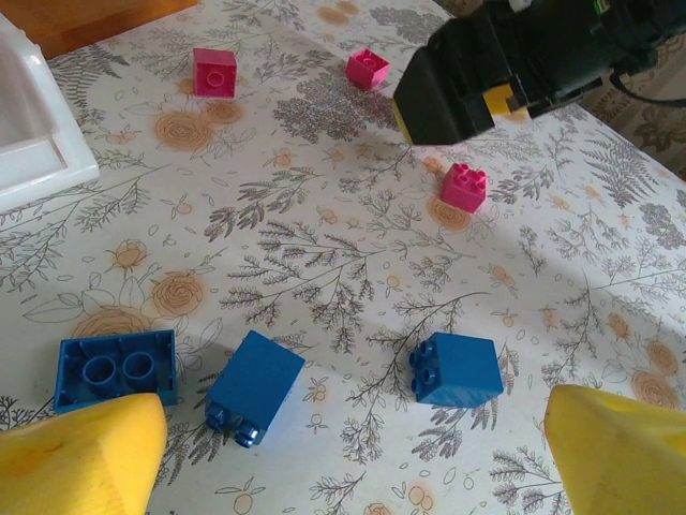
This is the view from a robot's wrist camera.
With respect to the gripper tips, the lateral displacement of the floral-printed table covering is 52 millimeters left.
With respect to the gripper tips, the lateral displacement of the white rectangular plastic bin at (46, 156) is 162 millimeters left.
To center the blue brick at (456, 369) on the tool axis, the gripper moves 57 millimeters right and 81 millimeters down.
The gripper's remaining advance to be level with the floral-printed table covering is 211 millimeters.
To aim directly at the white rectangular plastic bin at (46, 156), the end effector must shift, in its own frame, up.
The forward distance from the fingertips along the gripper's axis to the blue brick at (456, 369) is 108 millimeters.
